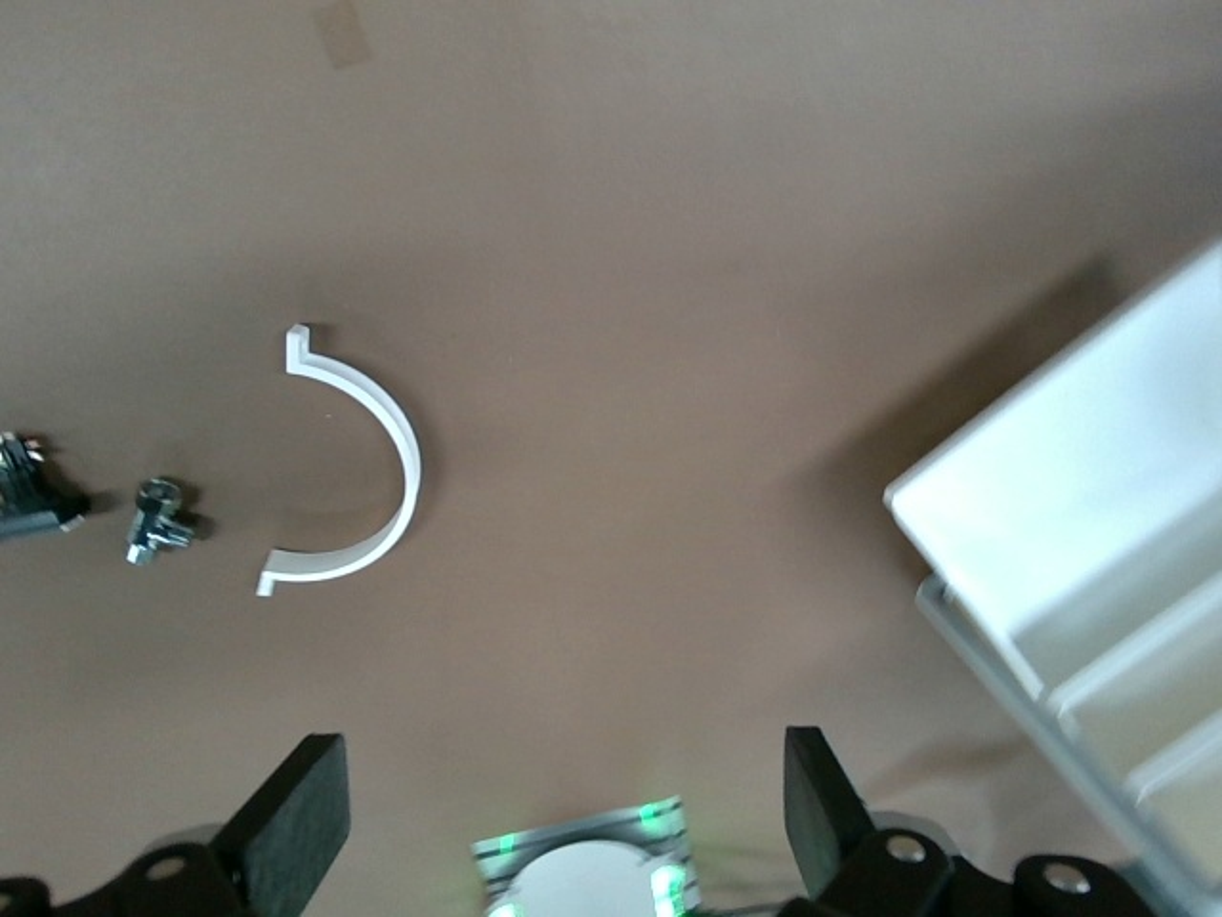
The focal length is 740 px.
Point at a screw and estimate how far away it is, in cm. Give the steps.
Position in the image: (159, 522)
Endpoints: (161, 478), (161, 551)
Size in the image = 551 - 478 = 73 px
Real size ~ 5.0 cm
Distance = focal length * real size / size in the image = 740 * 5.0 / 73 = 50.7 cm
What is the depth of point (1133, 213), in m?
0.500
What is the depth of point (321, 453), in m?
0.498
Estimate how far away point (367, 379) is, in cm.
47.7
